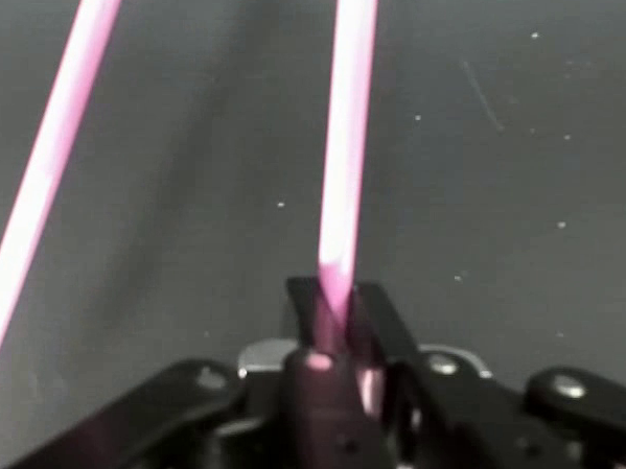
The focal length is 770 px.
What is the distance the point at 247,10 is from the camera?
9.05 inches

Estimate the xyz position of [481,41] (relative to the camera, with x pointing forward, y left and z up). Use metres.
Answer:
(0.239, -0.049, 0.057)

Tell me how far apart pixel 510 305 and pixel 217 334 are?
9.5 centimetres

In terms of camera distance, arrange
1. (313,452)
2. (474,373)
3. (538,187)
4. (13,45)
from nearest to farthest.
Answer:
(313,452) → (474,373) → (13,45) → (538,187)

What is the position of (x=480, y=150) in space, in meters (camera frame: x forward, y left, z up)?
(0.246, -0.050, 0.026)

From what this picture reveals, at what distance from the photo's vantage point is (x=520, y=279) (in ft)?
0.841

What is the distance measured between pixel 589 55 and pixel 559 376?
142mm

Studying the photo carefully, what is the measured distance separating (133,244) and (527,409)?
0.486 feet

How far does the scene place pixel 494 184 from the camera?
0.249 meters

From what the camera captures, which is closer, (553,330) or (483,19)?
(483,19)

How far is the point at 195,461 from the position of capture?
0.114 metres

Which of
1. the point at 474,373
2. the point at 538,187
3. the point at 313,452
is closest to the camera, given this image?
the point at 313,452

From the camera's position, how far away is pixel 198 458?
0.372 feet

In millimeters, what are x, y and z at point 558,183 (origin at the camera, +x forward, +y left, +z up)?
(251, -74, 16)

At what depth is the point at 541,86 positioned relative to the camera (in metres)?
0.244

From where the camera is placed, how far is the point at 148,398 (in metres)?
0.112

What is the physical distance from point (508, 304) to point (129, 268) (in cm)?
12.3

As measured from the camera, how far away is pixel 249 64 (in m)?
0.233

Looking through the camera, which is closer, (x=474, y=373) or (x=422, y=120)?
(x=474, y=373)

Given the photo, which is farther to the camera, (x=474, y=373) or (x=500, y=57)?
(x=500, y=57)

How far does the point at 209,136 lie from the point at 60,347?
8.7 cm

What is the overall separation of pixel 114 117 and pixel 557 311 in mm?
154

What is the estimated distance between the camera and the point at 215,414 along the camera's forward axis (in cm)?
11.2
